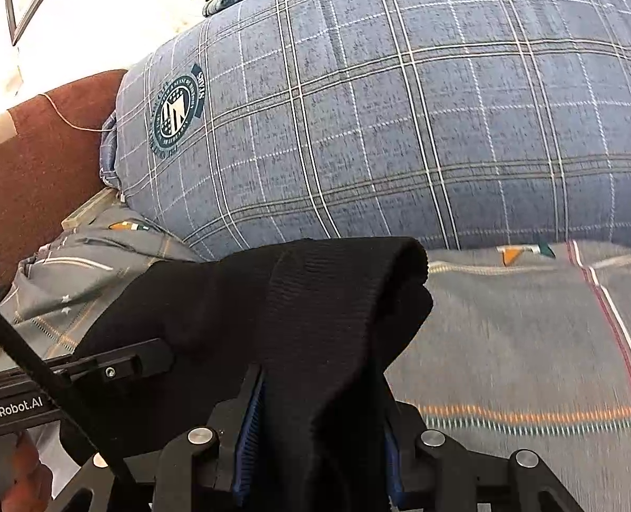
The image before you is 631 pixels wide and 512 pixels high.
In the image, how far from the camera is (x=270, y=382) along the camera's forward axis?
0.099 meters

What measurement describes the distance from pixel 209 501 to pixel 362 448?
0.145 feet

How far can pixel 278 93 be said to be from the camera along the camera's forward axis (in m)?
0.426

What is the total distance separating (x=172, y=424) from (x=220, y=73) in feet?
1.659

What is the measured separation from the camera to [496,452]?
153 mm

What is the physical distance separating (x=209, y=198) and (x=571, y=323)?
0.519m

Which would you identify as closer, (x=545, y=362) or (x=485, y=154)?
(x=545, y=362)

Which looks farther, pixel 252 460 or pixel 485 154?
pixel 485 154

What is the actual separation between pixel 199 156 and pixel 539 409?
555 millimetres

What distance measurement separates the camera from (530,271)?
0.305m

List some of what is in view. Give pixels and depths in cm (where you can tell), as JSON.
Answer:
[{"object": "big blue plaid pillow", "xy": [422, 112], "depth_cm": 36.1}, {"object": "grey patterned bedsheet", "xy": [553, 349], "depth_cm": 20.3}, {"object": "pants", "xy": [317, 296], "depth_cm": 10.8}, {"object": "brown headboard", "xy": [27, 164]}]

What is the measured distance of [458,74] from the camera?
33.0cm

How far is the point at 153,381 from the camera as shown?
0.153 m

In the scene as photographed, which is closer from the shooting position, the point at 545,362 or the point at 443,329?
the point at 545,362

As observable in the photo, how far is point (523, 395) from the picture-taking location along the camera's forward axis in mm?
180

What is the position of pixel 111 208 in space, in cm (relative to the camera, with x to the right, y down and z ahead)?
(-45.1, -11.8, 61.4)

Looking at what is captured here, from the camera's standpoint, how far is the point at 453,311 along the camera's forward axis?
0.281 metres

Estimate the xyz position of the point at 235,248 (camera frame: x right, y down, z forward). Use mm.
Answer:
(-134, -15, 536)
